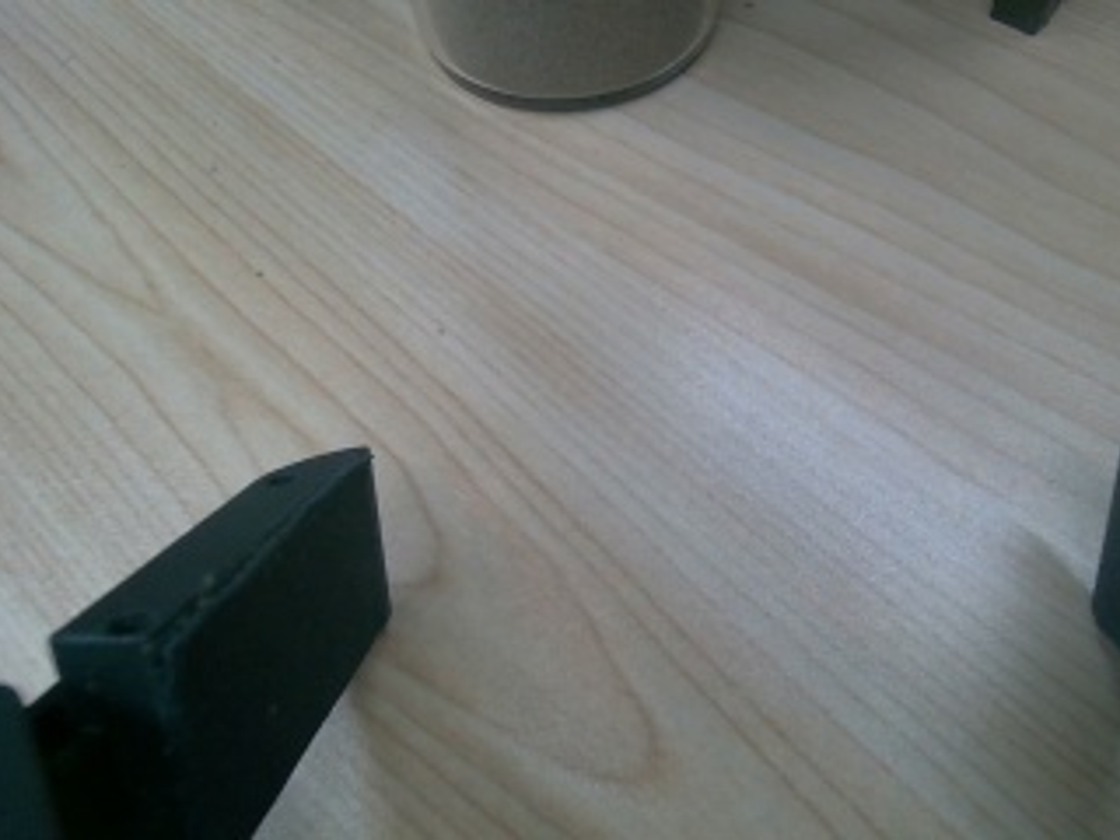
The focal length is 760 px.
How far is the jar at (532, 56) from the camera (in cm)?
10.1
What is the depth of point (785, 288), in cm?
8.9
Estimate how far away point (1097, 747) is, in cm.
6.6
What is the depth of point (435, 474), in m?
0.08
